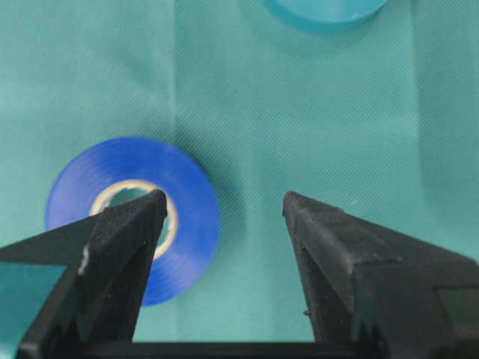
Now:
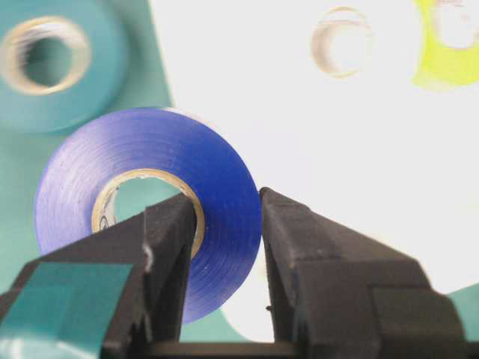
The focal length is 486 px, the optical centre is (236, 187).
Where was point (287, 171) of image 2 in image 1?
out of view
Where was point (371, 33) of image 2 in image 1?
out of view
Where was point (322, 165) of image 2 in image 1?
out of view
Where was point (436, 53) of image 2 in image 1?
out of view
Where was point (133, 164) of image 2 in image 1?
moved
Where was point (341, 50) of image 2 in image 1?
out of view
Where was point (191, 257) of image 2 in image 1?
moved
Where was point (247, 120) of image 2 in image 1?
out of view
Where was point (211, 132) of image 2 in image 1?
moved
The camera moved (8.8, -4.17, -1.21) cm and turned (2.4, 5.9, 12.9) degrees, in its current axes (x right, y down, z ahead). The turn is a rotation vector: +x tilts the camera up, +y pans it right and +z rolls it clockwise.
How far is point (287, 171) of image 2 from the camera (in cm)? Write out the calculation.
Same point in image 1: out of view, so can't triangulate
Depth ≈ 26.5 cm
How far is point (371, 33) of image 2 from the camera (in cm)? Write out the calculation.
Same point in image 1: out of view, so can't triangulate
Depth ≈ 24.5 cm
